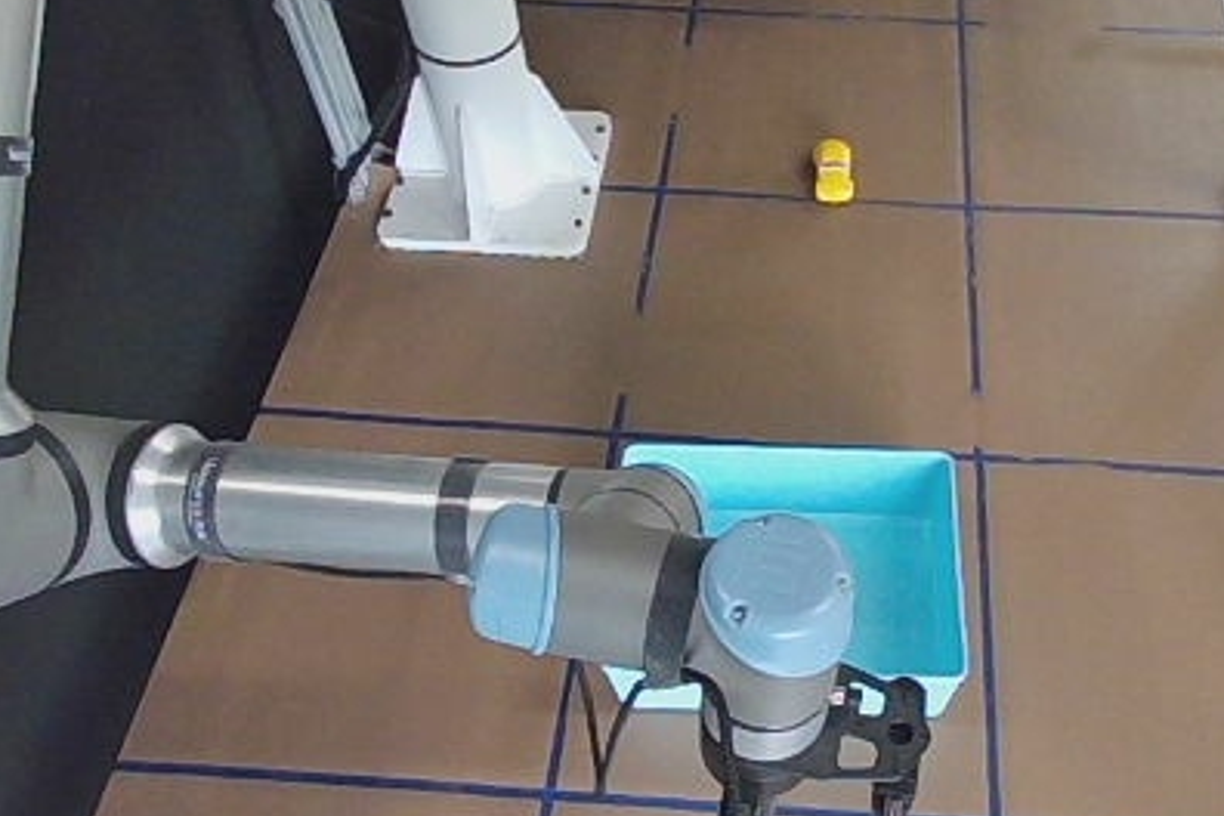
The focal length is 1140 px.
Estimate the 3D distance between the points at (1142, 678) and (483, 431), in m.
0.732
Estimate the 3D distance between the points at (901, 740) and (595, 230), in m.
0.937
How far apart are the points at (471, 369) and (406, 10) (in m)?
0.402
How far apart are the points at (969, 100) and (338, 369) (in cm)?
91.5
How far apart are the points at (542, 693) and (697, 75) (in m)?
0.953
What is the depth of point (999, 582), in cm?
114.8
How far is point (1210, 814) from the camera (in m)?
1.012
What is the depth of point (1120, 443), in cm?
125.3
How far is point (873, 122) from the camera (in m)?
1.568
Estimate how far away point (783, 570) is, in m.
0.549
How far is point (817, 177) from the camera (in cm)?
148.2
